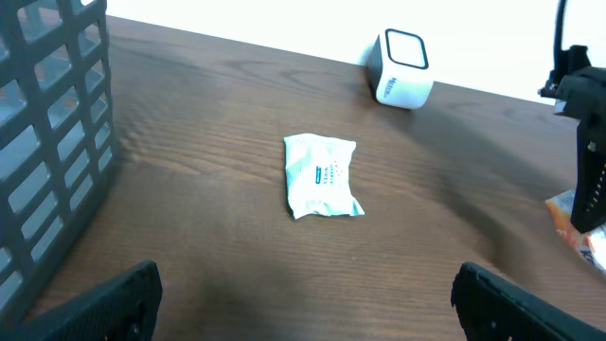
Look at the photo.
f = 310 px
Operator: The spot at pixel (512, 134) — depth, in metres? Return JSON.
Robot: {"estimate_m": 0.544}
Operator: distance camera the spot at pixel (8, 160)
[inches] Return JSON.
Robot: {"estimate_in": 5.4}
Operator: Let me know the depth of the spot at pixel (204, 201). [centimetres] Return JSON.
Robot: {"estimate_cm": 28.3}
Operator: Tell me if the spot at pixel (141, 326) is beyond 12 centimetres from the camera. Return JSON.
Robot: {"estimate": false}
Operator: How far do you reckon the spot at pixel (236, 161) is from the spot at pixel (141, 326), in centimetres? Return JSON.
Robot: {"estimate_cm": 25.2}
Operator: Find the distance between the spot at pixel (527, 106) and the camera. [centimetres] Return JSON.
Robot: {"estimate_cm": 66.3}
